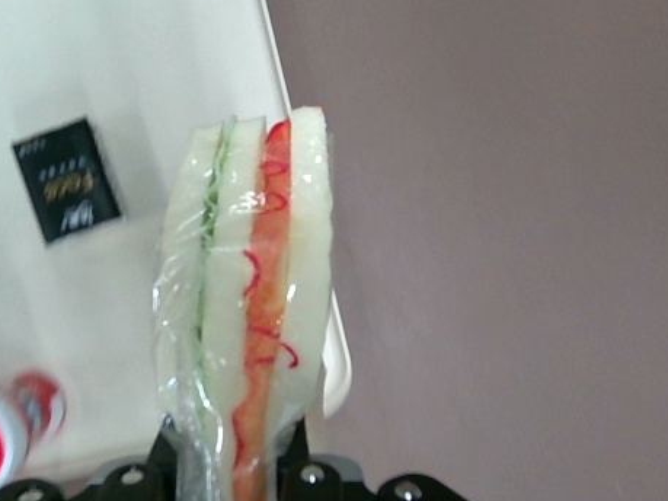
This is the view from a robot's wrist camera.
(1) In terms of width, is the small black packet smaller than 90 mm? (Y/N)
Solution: Y
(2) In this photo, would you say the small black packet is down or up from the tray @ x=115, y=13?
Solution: down
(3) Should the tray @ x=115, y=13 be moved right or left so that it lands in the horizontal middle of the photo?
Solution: right
